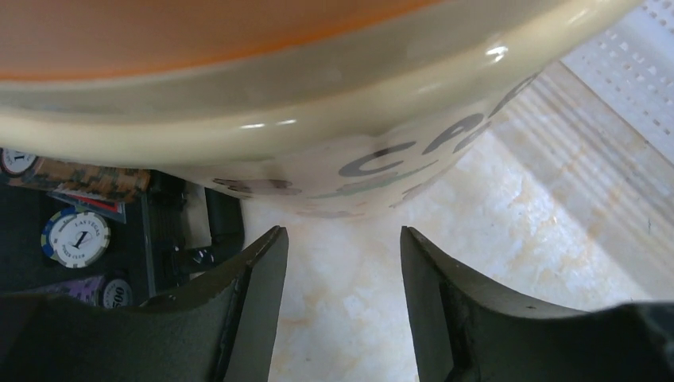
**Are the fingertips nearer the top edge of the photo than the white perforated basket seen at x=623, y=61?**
no

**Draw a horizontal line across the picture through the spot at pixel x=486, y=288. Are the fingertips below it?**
no

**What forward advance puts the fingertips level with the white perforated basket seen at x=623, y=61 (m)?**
0.182 m

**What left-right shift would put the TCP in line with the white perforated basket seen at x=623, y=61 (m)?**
right by 0.232 m

